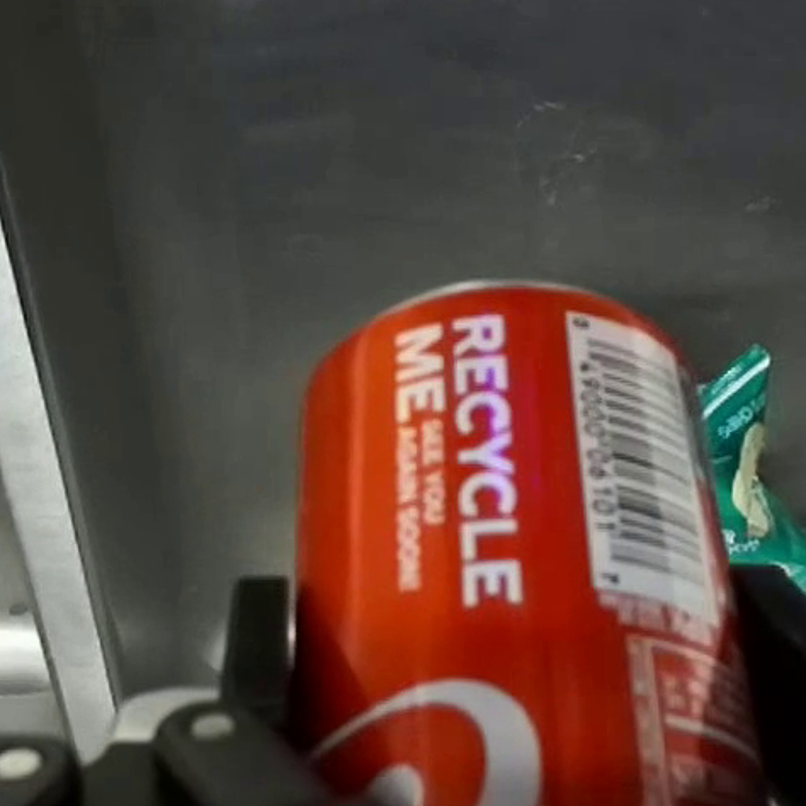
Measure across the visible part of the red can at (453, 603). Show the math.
Actual span ≈ 5.1 cm
Endpoints: (298, 611), (729, 589)
Apparent span = sqrt((729 - 298)^2 + (611 - 589)^2) = 432 px
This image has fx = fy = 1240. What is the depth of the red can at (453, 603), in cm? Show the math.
Depth = focal length * actual span / apparent span = 1240 * 5.1 / 432 = 14.6 cm
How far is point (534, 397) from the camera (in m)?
0.149
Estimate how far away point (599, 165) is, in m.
0.473
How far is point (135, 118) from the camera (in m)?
0.462
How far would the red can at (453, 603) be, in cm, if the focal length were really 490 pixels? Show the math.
Depth = focal length * actual span / apparent span = 490 * 5.1 / 432 = 5.8 cm
